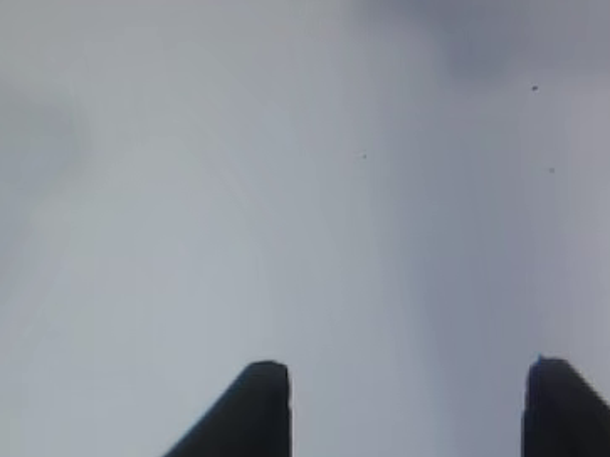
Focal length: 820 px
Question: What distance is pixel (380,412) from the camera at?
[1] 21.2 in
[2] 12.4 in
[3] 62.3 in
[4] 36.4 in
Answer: 2

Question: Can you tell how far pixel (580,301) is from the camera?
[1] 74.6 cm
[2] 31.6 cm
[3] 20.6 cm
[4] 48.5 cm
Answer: 2

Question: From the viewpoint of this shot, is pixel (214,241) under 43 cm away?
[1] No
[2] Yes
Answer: 2

